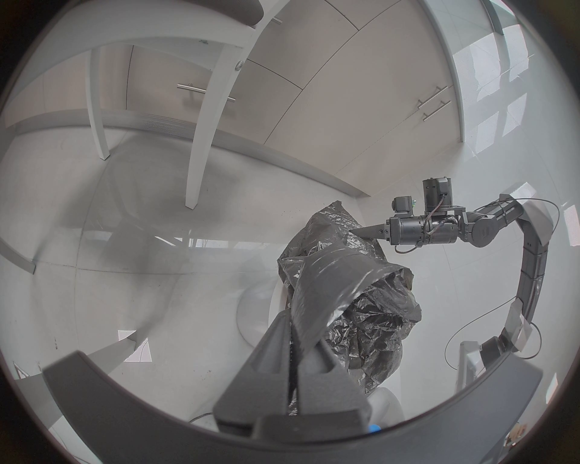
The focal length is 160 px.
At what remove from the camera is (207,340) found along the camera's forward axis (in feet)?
0.928

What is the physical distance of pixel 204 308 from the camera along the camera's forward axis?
1.029ft

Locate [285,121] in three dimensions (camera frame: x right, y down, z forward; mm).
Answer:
(-13, -345, 424)

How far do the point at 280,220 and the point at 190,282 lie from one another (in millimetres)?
353

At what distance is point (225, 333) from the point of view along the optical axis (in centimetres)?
31.4

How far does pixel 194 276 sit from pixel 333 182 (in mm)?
805

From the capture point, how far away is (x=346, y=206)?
954mm

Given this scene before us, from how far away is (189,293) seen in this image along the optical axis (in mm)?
307

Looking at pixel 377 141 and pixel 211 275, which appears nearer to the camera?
pixel 211 275

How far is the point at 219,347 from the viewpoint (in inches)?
11.43

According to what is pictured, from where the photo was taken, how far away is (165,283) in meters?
0.282

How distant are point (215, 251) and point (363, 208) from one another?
95.8 cm

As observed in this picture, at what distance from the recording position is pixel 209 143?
0.228 m

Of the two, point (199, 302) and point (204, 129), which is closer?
point (204, 129)

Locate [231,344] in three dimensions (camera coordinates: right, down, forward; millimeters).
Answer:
(-139, 266, 309)

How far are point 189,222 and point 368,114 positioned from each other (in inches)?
25.58

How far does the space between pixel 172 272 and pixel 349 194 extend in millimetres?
1036

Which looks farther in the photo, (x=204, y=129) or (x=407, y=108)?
(x=407, y=108)

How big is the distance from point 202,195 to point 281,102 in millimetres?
352

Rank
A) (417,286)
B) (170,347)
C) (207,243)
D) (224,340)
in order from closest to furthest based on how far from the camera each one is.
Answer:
(170,347), (224,340), (207,243), (417,286)

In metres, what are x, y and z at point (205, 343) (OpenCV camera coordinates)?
(-0.187, 0.248, 0.278)

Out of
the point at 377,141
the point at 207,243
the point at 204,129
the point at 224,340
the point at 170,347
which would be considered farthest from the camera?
the point at 377,141

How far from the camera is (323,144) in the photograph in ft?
1.748
